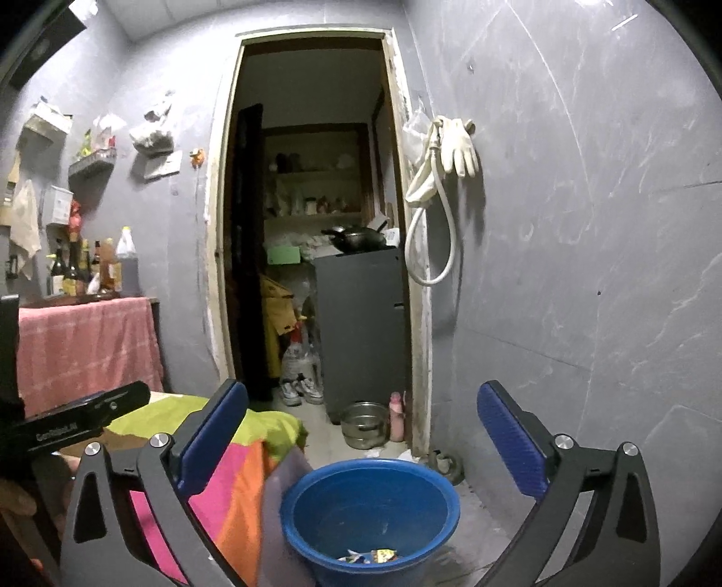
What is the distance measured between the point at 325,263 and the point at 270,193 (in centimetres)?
117.3

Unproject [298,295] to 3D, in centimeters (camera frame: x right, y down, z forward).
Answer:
(-42.6, -4.2, 198.0)

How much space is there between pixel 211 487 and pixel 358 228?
138.5 centimetres

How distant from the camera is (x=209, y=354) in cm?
84.8

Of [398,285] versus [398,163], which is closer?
[398,163]

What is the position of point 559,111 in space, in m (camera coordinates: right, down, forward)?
(0.383, -0.360, 0.324)

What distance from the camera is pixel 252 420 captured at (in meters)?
0.412

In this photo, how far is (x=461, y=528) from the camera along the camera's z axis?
0.577m

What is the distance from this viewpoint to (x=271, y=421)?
0.422 metres

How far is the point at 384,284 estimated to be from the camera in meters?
1.294

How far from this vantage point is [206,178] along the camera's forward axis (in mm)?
801

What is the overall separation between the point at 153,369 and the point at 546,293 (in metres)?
1.097

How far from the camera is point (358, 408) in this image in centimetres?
120.6

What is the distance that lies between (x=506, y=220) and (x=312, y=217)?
67.73 inches

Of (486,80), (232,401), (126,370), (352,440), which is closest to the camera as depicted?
(232,401)

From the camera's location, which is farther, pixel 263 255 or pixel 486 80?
pixel 263 255

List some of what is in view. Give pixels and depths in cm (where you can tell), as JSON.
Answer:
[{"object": "grey cabinet", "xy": [361, 325], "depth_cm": 128.2}, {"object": "metal bowl", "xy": [363, 425], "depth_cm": 108.6}, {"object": "open doorway", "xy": [316, 226]}]

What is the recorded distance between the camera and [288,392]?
1.614 metres
